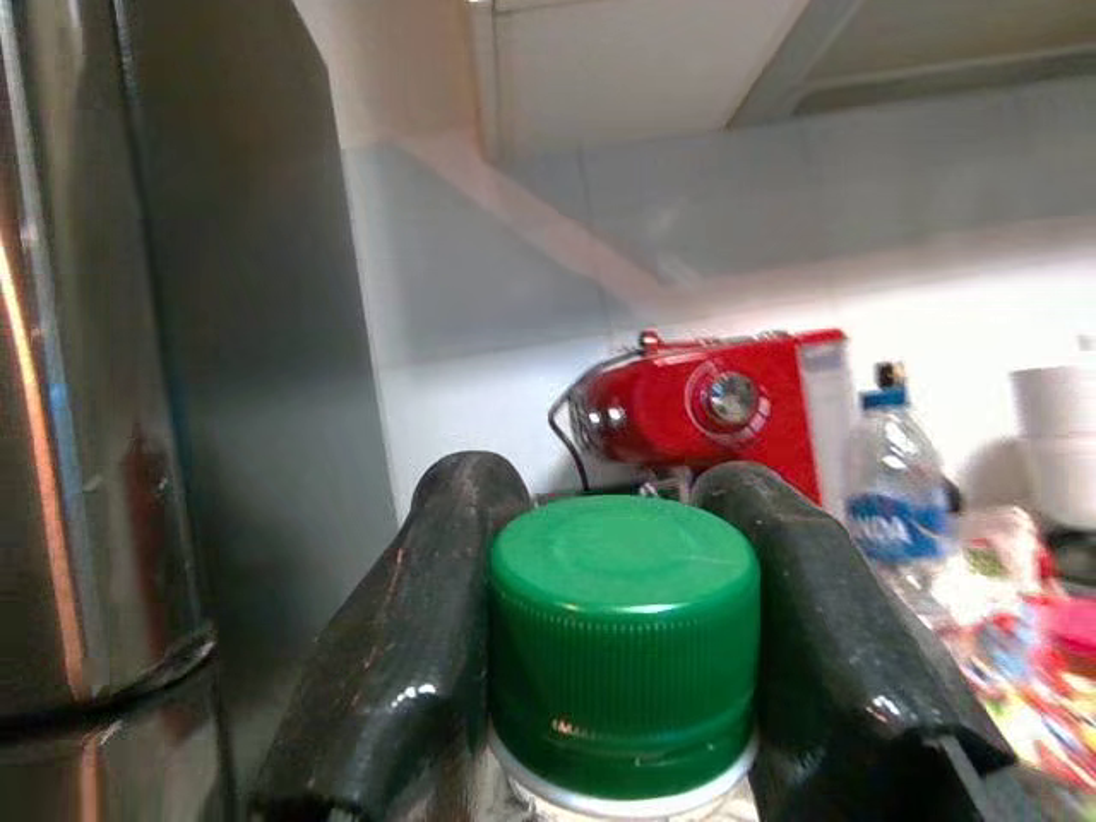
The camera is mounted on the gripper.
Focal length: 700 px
(1) A hand reaching in from which edge of the photo is more likely to knock the small round lock at x=732, y=394, right or left?
Solution: right
(2) If this photo were cut into a left photo and a right photo, which one, left or right, would the small round lock at x=732, y=394 mostly fit into?
Solution: right
